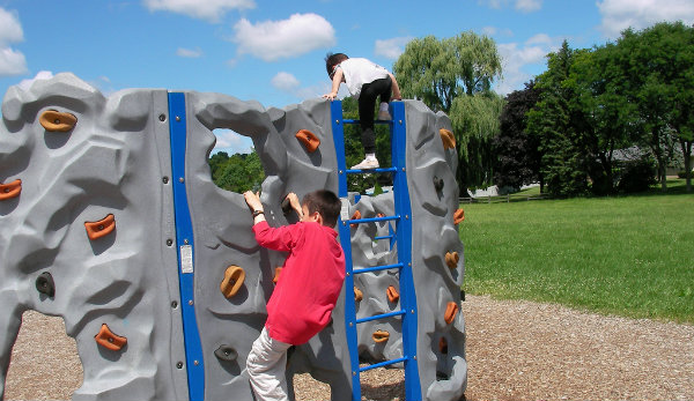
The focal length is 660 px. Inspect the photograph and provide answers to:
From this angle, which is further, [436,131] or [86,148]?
[436,131]

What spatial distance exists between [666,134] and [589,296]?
3584 centimetres

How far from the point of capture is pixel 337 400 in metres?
4.59

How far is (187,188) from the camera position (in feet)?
12.8

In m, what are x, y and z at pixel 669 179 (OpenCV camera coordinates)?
(31.61, -2.04, 64.62)

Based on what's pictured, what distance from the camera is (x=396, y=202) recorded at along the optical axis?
5098 millimetres

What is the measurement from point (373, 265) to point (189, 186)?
13.8 feet

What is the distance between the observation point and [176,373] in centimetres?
391

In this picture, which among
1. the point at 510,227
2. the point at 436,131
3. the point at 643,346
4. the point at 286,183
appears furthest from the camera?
the point at 510,227

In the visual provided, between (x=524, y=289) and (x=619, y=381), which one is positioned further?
(x=524, y=289)

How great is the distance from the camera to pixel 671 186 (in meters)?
48.0

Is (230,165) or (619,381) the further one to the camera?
(230,165)

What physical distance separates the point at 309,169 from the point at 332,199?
1.53 ft

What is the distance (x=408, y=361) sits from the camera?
5082mm

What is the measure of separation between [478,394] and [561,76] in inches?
1735

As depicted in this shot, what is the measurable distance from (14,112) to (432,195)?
2.99m

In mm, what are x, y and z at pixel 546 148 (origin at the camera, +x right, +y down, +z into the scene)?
(13604, -3549, 44906)

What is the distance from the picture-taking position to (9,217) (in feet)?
12.2

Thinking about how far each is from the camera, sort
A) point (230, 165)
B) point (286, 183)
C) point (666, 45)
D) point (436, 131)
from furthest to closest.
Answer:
1. point (230, 165)
2. point (666, 45)
3. point (436, 131)
4. point (286, 183)

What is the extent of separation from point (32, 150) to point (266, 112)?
139 cm

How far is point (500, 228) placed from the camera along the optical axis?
22719 mm

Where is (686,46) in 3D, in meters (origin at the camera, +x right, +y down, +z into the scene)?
(19.96, -9.04, 38.72)

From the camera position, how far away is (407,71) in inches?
1505
